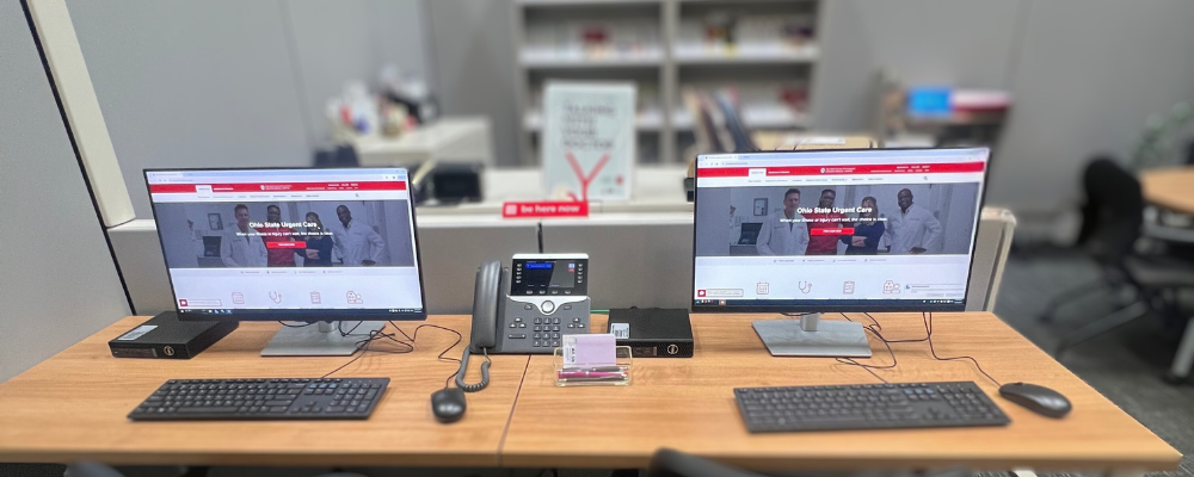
- the computer keyboard at (868, 406) distance to camera: 1.09 metres
- dist point (897, 293) to the phone handset at (484, 321): 0.74 metres
- point (867, 166) distance to camera: 1.18 metres
- estimated depth of the black computer monitor at (838, 231): 1.22 metres
- depth of the monitor stand at (813, 338): 1.31 metres
- the desk phone distance from viewpoint: 1.31 metres
